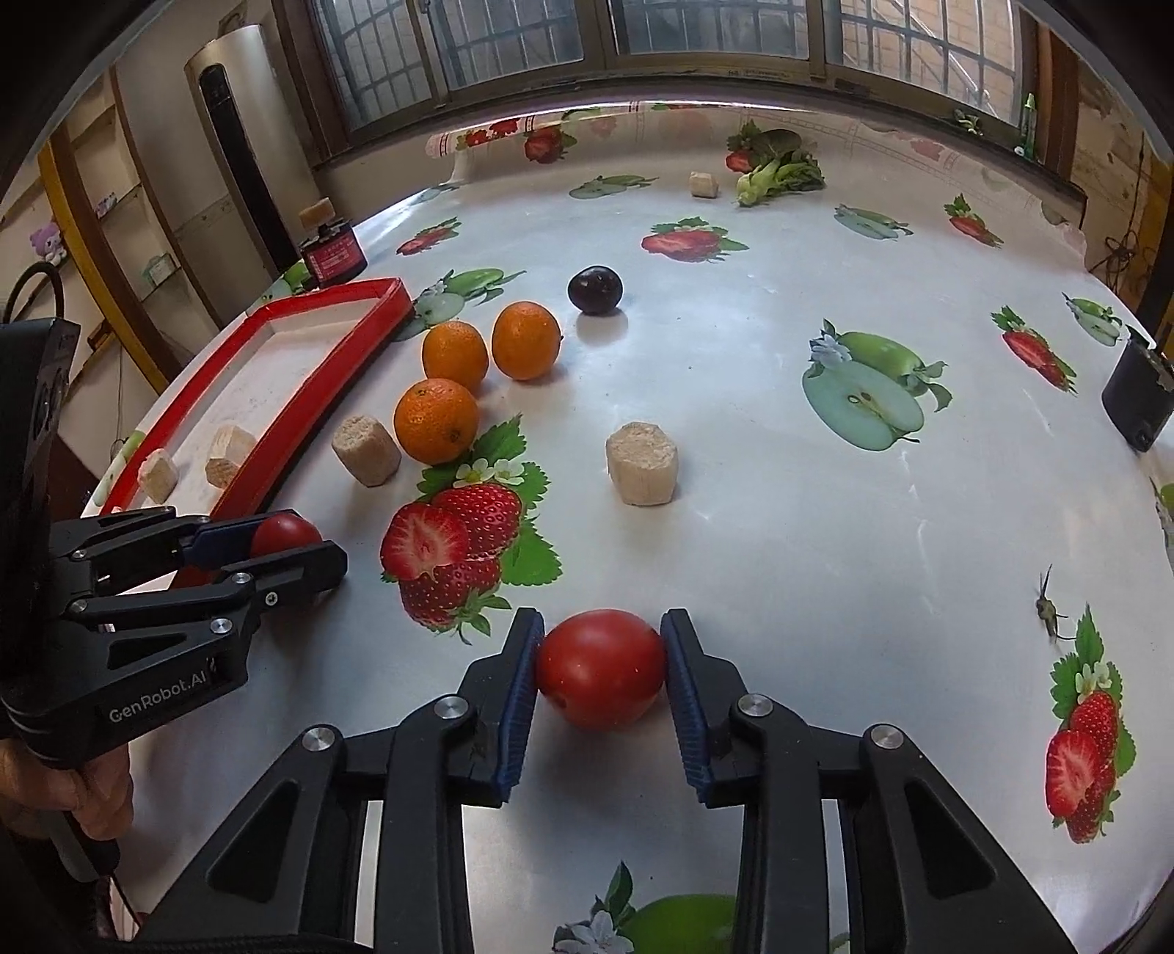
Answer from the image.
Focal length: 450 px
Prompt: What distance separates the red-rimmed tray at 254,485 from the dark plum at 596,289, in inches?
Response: approx 7.8 in

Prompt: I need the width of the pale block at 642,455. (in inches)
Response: Approximately 0.9 in.

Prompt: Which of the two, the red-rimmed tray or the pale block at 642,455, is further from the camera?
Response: I'd go with the red-rimmed tray.

